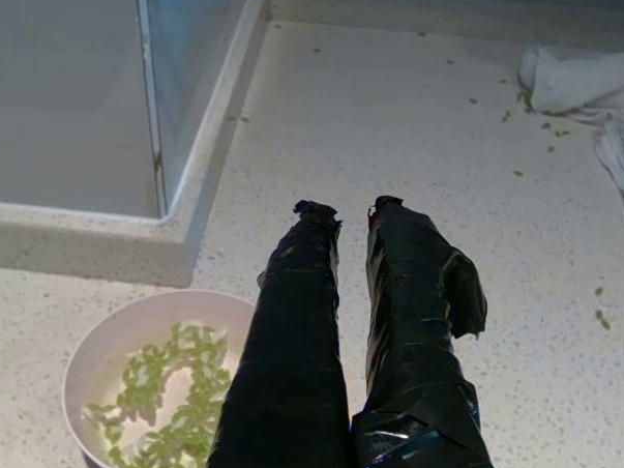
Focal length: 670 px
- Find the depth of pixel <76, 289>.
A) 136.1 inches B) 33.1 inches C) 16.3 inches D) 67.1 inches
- C)
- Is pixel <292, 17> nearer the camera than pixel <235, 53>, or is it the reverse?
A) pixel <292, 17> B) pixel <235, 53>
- B)
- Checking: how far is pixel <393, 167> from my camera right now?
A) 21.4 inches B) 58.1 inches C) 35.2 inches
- A)
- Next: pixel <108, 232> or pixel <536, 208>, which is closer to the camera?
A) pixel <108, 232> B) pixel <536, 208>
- A)
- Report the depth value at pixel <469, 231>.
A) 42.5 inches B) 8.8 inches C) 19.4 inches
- C)
